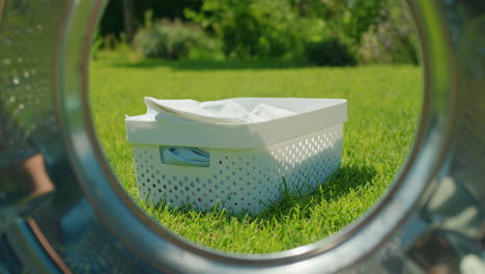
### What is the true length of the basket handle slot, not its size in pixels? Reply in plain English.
Estimated 0.09 metres.

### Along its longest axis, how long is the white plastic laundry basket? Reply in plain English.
It's 0.38 metres long.

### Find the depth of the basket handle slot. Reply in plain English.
I'd say 1.42 metres.

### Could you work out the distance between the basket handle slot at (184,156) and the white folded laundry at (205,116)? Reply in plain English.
About 0.10 metres.

